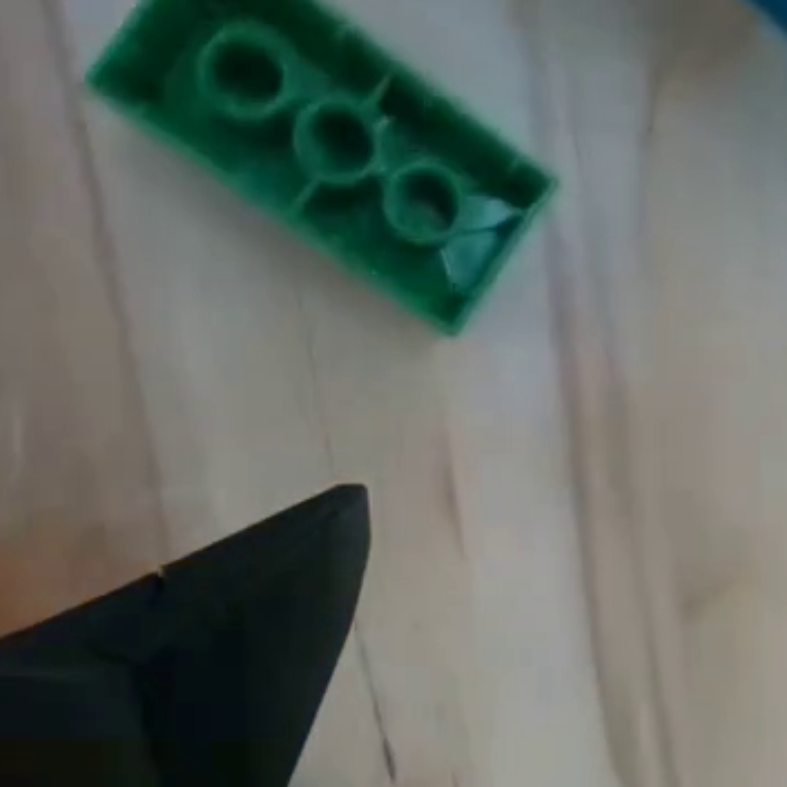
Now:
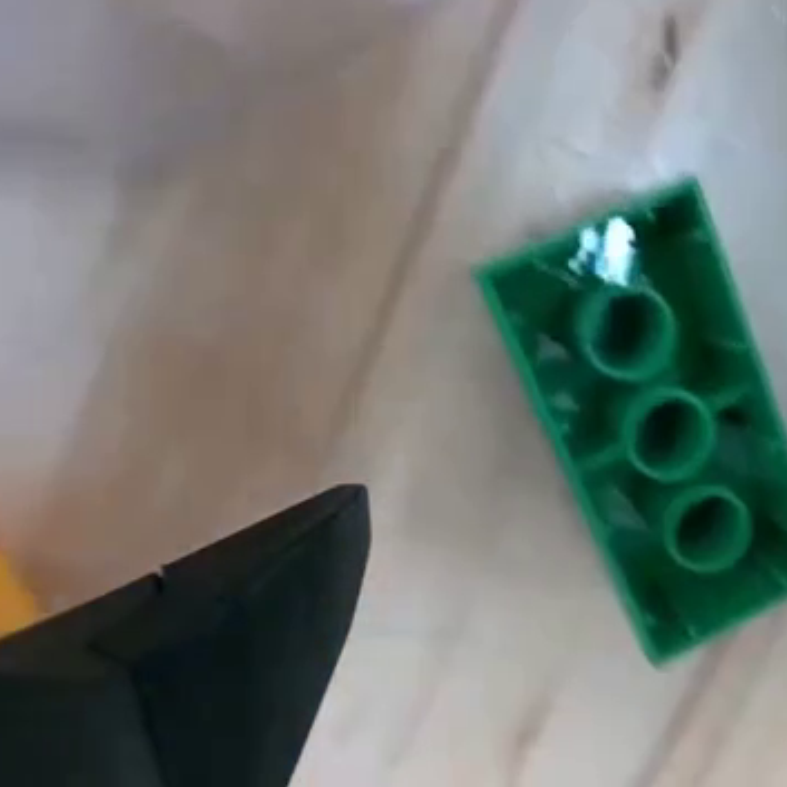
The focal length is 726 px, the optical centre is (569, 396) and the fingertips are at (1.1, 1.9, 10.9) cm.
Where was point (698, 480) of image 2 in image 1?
[393, 164]
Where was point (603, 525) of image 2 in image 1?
[334, 237]
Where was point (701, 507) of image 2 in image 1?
[412, 184]
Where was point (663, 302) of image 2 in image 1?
[264, 32]
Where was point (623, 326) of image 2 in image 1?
[256, 68]
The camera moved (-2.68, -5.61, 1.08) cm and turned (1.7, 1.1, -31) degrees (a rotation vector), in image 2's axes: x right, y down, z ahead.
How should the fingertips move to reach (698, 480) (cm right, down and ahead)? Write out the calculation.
In image 1: (393, 164)
Lens distortion: small
With the camera's turn undone = (393, 164) rotated by (-1.7, -1.1, 31) degrees = (519, 125)
Parallax in y = 125 - 480 = -355 px
Pixels from centre = 125 - 396 = -271 px
Depth = (focal length × move down - pixels from centre × move ahead) / parallax = (726 × (-5.61) - (-271) × 1.08) / (-355) = (-4072.86 - (-292.68)) / (-355) = -3780.18 / (-355) = 10.6 cm
Right of the camera = (x - centre x) × depth / focal length = (698 - 569) × 10.6 / 726 = 1.9 cm
Down from the camera = (y - centre y) × depth / focal length = (480 - 396) × 10.6 / 726 = 1.2 cm
From the fingertips = (right, down, depth) - fingertips = (1.9, 1.2, 10.6) - (1.1, 1.9, 10.9) = (0.8, -0.7, -0.3) cm
Between the fingers? yes
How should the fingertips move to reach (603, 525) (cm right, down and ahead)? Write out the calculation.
In image 1: (334, 237)
Lens distortion: small
With the camera's turn undone = (334, 237) rotated by (-1.7, -1.1, 31) degrees = (431, 156)
Parallax in y = 156 - 525 = -369 px
Pixels from centre = 156 - 396 = -240 px
Depth = (focal length × move down - pixels from centre × move ahead) / parallax = (726 × (-5.61) - (-240) × 1.08) / (-369) = (-4072.86 - (-259.2)) / (-369) = -3813.66 / (-369) = 10.3 cm
Right of the camera = (x - centre x) × depth / focal length = (603 - 569) × 10.3 / 726 = 0.5 cm
Down from the camera = (y - centre y) × depth / focal length = (525 - 396) × 10.3 / 726 = 1.8 cm
From the fingertips = (right, down, depth) - fingertips = (0.5, 1.8, 10.3) - (1.1, 1.9, 10.9) = (-0.6, -0.1, -0.6) cm
Between the fingers? yes
